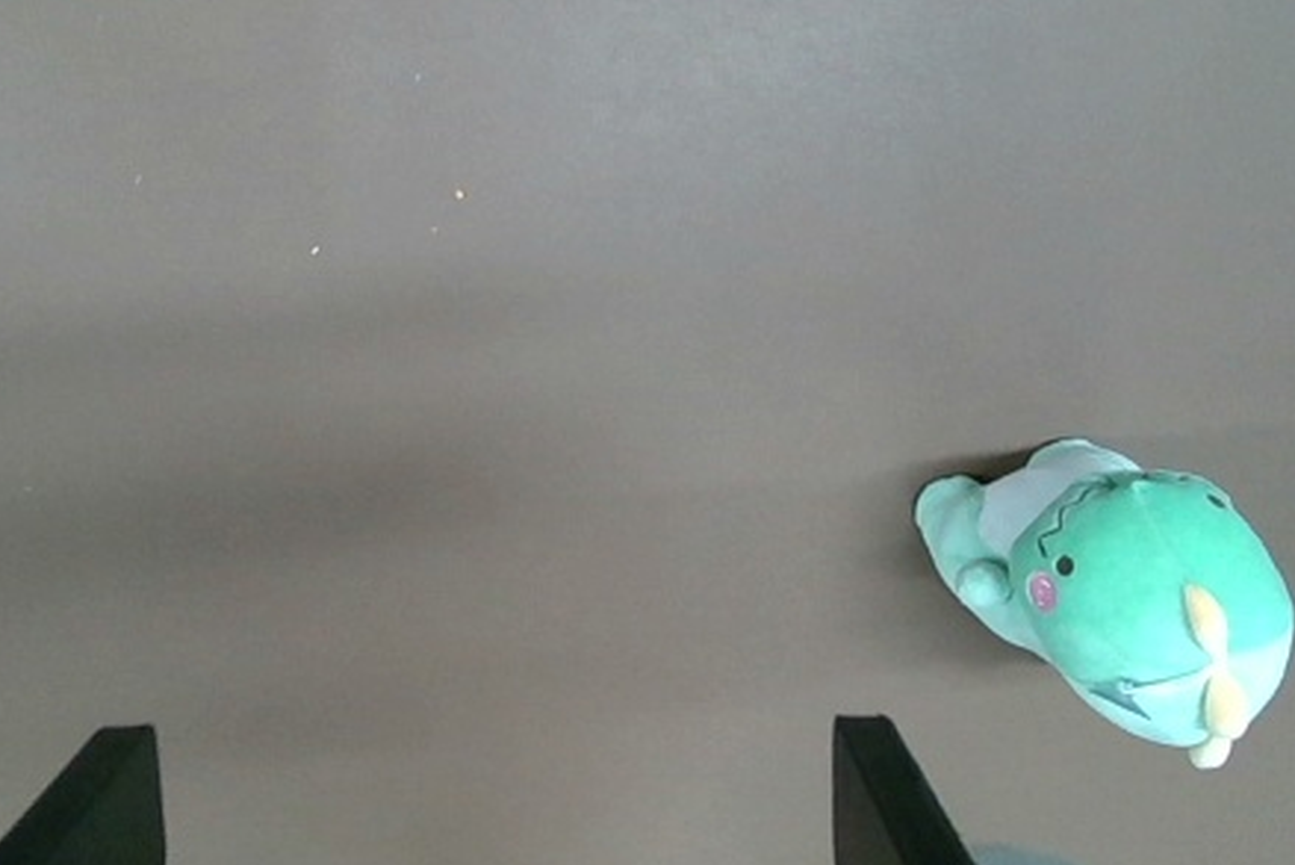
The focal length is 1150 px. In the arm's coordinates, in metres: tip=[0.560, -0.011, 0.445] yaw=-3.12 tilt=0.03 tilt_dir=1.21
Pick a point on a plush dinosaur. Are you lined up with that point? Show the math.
Plush dinosaur: pixel (1119, 571)
Spot straight below the gripper: (552, 323)
Error right in the picture ≈ 0.223 m
Error up in the picture ≈ -0.079 m
Picture right, in the arm's axes = (cos(yaw), sin(yaw)) = (cos(-3.12), sin(-3.12)) = (-1.000, -0.022)
Picture up, in the arm's axes = (-sin(yaw), cos(yaw)) = (0.022, -1.000)
Move = error right * picture right + error up * picture up = 0.223 * (-1.000, -0.022) + (-0.079) * (0.022, -1.000) = (-0.225, 0.074) m
New position = tip + move = (0.560, -0.011) + (-0.225, 0.074) = (0.335, 0.063) m
Length of the move = sqrt((-0.225)^2 + 0.074^2) = 0.237 m
Lined up (within 0.02 m)? 0.237 >= 0.02, so no
